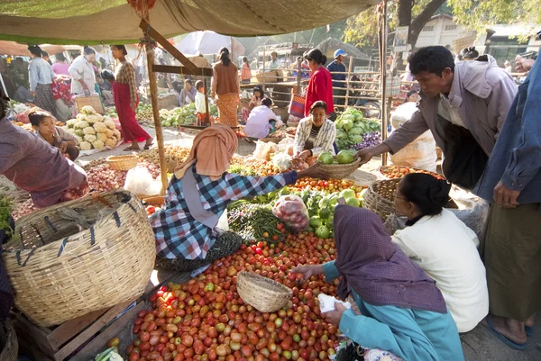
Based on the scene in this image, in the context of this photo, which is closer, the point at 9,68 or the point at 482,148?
the point at 482,148

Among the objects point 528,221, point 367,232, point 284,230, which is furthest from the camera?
point 284,230

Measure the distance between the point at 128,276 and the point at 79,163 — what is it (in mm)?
5100

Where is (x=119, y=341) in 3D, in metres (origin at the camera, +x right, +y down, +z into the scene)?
(-1.02, 1.09, 2.09)

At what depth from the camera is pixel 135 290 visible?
201 centimetres

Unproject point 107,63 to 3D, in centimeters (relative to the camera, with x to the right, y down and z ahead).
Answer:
(-936, -674, 1778)

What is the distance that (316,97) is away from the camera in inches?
241

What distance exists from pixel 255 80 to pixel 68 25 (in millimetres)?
10055

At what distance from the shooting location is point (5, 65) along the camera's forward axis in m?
11.4

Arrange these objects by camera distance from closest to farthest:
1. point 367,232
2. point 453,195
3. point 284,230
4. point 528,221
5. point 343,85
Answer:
point 367,232 → point 528,221 → point 284,230 → point 453,195 → point 343,85

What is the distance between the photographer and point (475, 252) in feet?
6.84

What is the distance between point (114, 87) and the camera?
670cm

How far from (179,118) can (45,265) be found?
8.26 m

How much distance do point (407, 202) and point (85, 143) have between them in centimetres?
726

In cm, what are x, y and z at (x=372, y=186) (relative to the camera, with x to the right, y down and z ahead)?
(112, 7, 337)

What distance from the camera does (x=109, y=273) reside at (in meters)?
1.78

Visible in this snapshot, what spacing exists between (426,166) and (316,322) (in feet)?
12.4

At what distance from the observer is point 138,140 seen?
7426 mm

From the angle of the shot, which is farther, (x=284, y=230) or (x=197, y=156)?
(x=284, y=230)

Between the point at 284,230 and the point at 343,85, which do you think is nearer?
the point at 284,230

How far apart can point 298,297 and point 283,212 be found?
958 millimetres

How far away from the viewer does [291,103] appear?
349 inches

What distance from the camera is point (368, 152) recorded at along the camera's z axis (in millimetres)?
3535
